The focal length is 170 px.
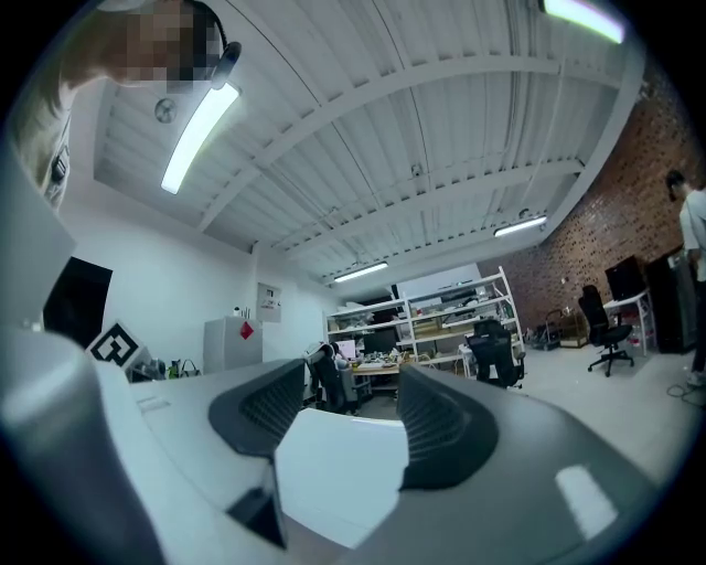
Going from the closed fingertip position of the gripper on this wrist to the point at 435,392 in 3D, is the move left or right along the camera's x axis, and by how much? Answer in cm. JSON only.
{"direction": "right", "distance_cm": 4.6}

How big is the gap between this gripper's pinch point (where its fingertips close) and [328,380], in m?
2.256

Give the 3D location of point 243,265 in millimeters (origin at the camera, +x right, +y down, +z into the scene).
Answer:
(-1907, -150, 2612)

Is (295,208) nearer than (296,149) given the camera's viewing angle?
No

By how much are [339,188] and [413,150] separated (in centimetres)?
110.9

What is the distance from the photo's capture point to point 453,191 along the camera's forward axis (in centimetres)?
226.9

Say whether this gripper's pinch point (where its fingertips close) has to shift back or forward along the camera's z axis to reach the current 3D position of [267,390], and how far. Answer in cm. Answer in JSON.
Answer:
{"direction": "back", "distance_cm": 4.1}

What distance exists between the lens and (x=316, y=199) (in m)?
2.308

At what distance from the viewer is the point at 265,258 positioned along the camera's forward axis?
289.5 centimetres

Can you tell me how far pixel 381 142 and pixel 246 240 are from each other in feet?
8.880

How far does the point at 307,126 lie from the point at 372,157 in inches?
34.93

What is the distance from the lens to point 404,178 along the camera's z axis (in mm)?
2150

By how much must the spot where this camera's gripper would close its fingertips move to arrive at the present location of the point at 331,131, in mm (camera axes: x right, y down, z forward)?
(-219, -1595, 1372)

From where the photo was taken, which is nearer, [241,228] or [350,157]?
[350,157]

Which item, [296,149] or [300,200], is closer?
[296,149]

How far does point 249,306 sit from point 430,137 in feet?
11.697

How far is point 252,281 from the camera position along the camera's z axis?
2623mm

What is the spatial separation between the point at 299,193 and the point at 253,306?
6.210 feet

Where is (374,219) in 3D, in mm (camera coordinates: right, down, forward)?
(375, -934, 2737)

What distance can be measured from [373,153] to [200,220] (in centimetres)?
272.8

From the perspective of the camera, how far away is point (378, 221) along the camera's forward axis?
8.902 feet

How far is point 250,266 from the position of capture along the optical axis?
108.12 inches

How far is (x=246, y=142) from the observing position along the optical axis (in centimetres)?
130.7

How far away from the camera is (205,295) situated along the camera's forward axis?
1.940 meters

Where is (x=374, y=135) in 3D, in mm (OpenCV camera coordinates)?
(252, -1579, 1566)
